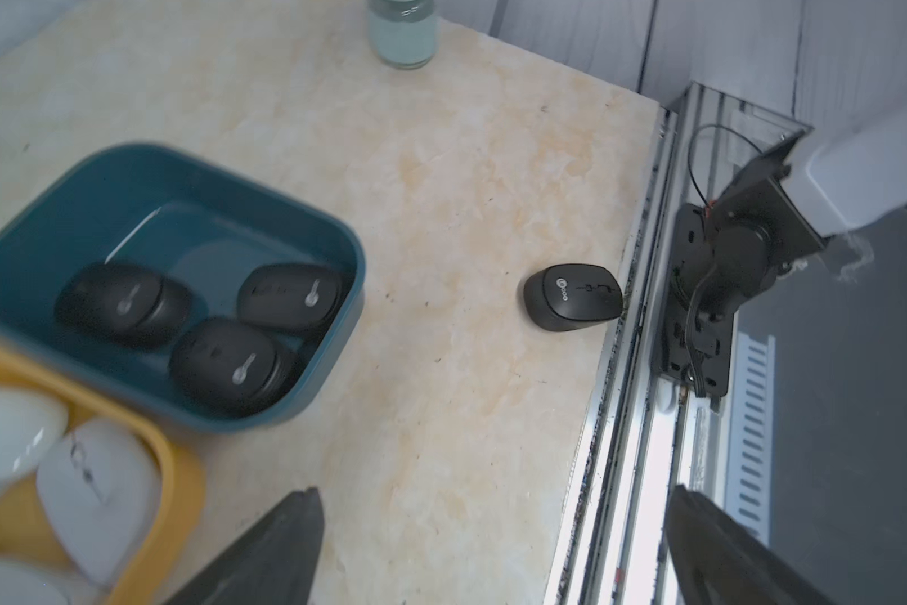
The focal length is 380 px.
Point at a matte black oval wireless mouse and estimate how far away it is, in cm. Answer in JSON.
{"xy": [232, 367], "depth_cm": 27.2}
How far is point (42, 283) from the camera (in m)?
0.289
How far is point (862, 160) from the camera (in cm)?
22.0
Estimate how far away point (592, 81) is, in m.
0.510
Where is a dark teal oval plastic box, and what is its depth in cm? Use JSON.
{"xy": [142, 205], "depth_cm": 34.1}
